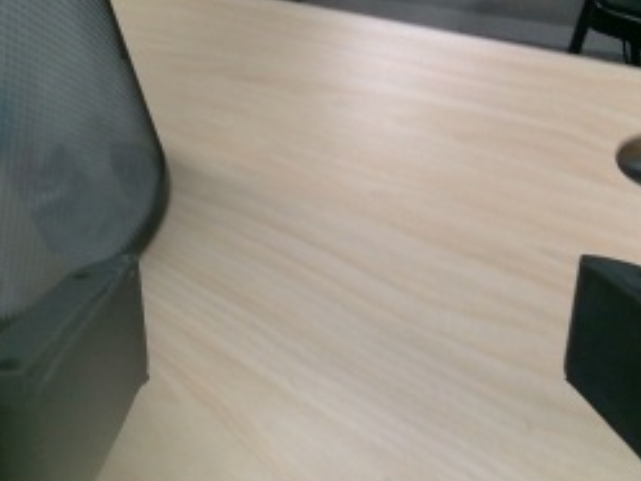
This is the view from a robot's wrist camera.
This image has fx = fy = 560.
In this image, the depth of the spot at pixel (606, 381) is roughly 89 mm.
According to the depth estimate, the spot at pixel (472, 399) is 247 mm from the camera.
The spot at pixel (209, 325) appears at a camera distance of 292 mm.
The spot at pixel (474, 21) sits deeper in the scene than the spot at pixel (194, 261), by 1384 mm.
